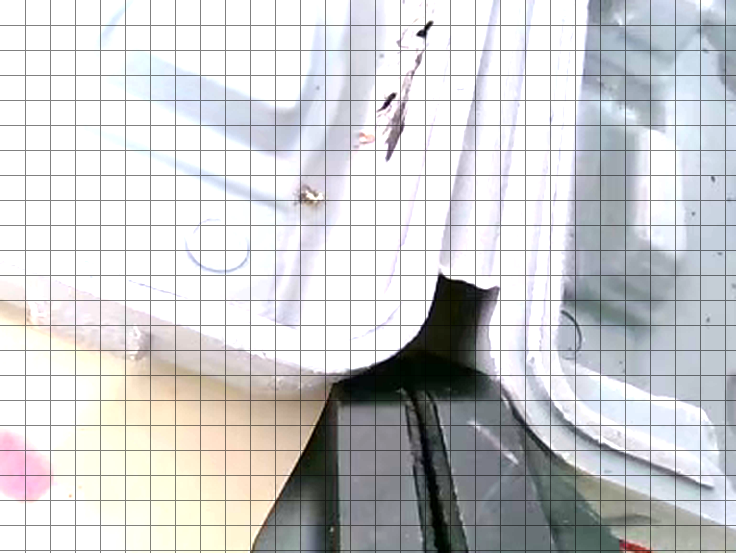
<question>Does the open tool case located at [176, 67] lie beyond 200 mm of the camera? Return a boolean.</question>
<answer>false</answer>
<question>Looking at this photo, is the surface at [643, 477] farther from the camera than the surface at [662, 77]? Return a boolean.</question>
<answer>false</answer>
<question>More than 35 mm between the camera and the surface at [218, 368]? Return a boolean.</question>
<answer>true</answer>
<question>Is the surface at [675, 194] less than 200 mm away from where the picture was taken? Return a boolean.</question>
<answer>true</answer>
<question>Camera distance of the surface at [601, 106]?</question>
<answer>135 mm</answer>
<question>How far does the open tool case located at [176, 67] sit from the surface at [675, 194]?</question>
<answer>78 mm</answer>
